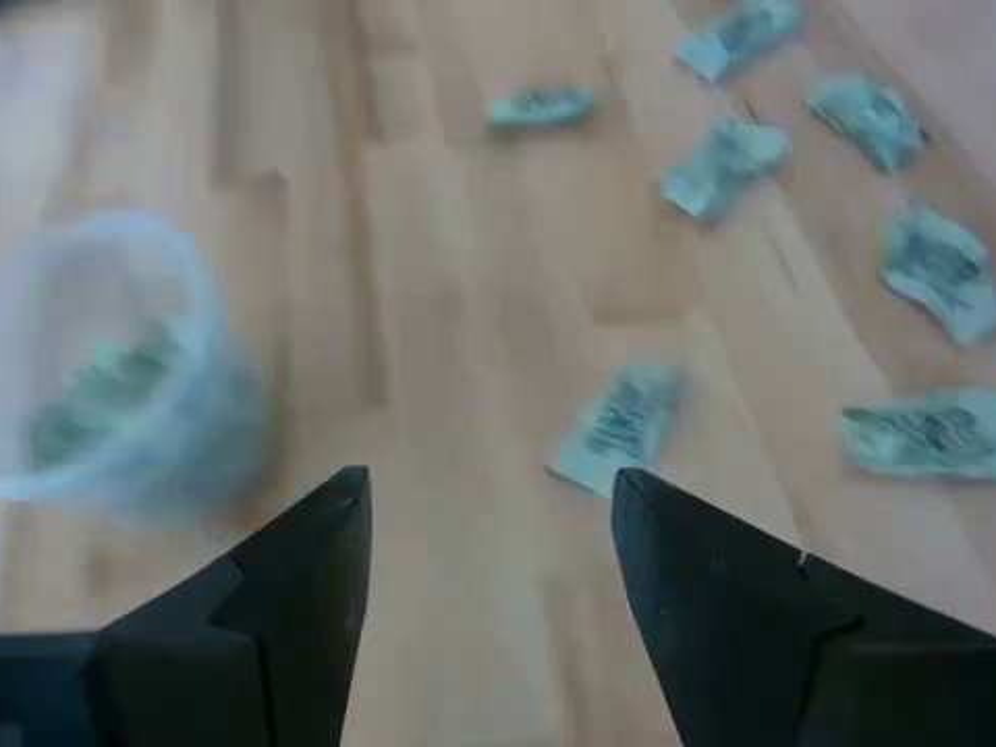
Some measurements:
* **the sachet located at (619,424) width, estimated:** 1.2in
